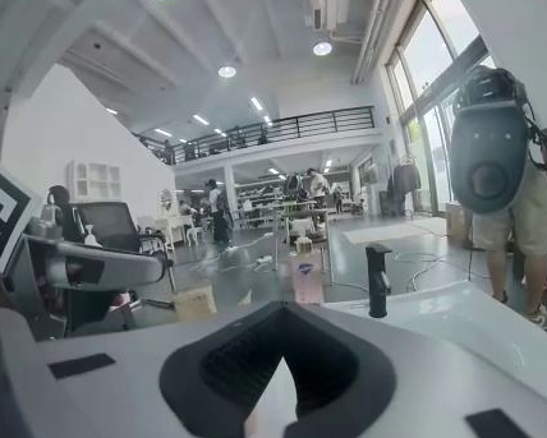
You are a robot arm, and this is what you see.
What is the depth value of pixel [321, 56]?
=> 450.9 cm
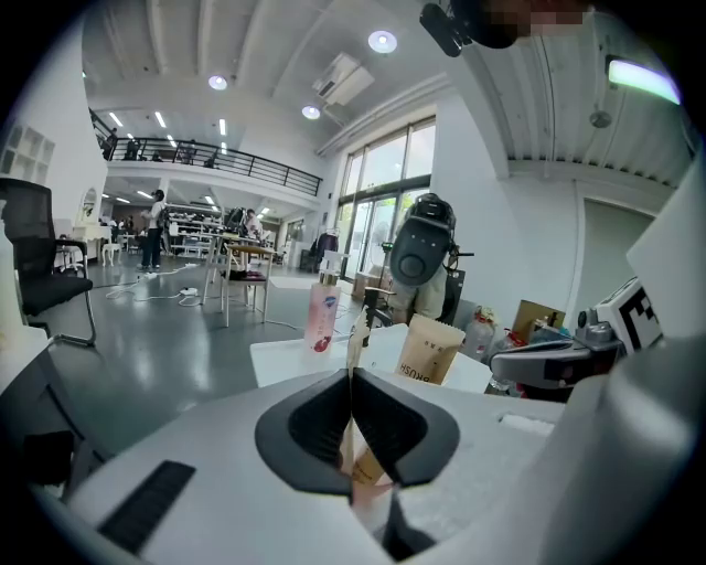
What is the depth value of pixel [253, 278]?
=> 127.0 cm
